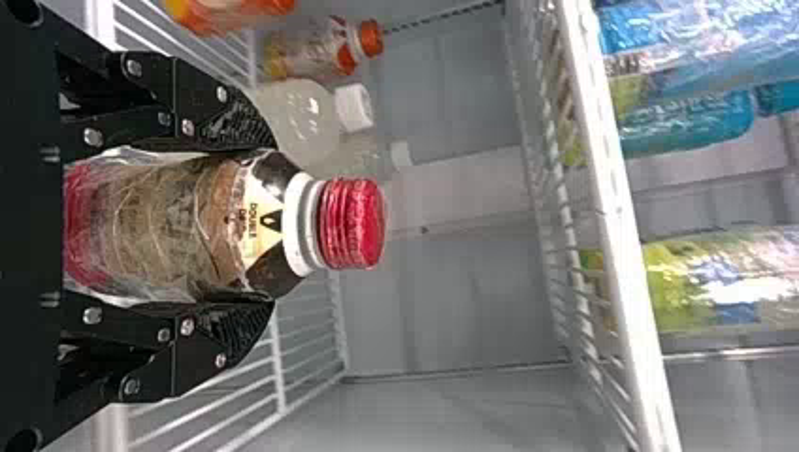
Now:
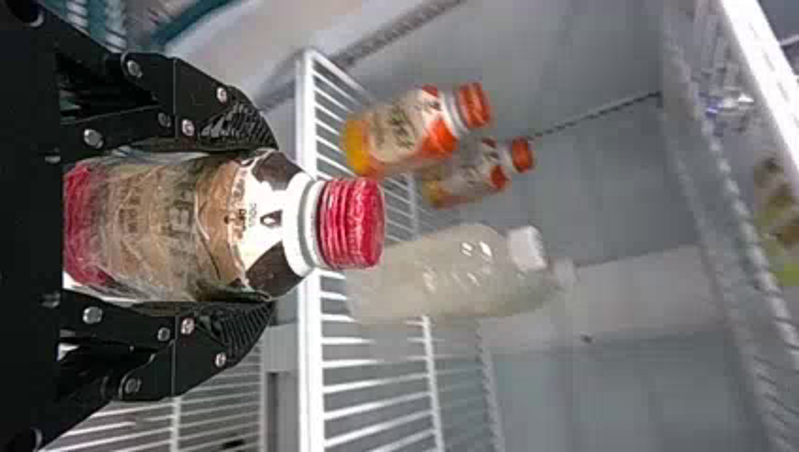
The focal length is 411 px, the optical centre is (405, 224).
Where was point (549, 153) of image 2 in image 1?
[403, 50]
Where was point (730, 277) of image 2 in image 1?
[537, 172]
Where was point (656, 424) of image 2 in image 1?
[471, 298]
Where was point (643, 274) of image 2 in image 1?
[473, 170]
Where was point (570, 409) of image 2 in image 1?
[403, 292]
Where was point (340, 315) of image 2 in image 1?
hidden
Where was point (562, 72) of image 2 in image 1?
out of view
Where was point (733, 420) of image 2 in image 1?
[526, 289]
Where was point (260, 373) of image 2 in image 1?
hidden
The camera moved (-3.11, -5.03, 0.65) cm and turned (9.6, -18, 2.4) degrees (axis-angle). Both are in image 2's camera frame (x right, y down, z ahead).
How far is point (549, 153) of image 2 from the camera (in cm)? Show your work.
Match in image 1: (403, 50)
Lens distortion: small
Corrected for the turn = (403, 50) rotated by (-9.6, 18, -2.4) degrees = (527, 119)
Parallax in y = 119 - 153 = -34 px
Pixels from centre = 119 - 224 = -105 px
Depth = (focal length * move down - pixels from centre * move ahead) / parallax = (411 * (-5.03) - (-105) * 0.65) / (-34) = (-2067.33 - (-68.25)) / (-34) = -1999.08 / (-34) = 58.8 cm
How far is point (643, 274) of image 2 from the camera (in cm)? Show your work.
Match in image 1: (473, 170)
Lens distortion: small
Corrected for the turn = (473, 170) rotated by (-9.6, 18, -2.4) degrees = (616, 232)
Parallax in y = 232 - 274 = -42 px
Pixels from centre = 232 - 224 = 8 px
Depth = (focal length * move down - pixels from centre * move ahead) / parallax = (411 * (-5.03) - 8 * 0.65) / (-42) = (-2067.33 - 5.2) / (-42) = -2072.53 / (-42) = 49.3 cm
